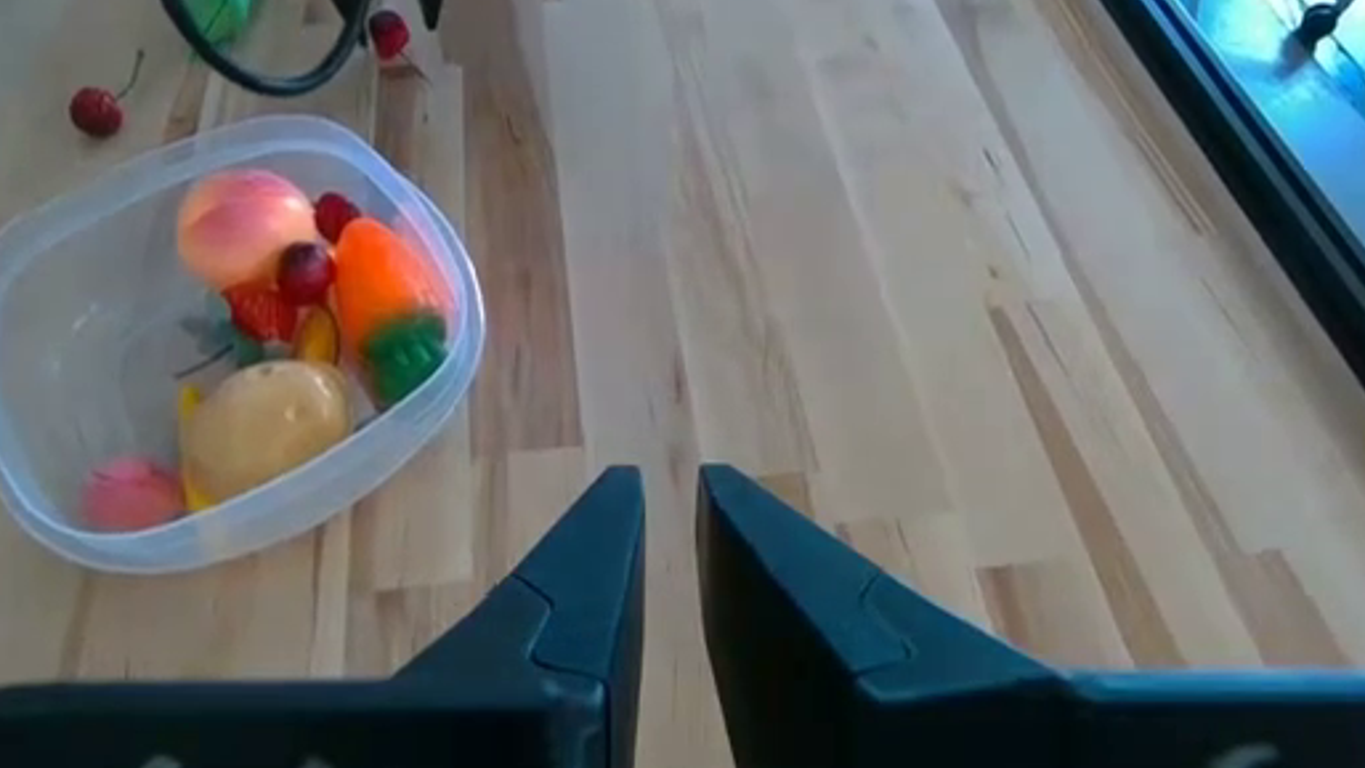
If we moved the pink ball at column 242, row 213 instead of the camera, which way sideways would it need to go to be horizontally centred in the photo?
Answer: right
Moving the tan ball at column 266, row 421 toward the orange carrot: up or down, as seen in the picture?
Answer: up
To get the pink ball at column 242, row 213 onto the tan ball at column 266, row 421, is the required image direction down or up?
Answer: down
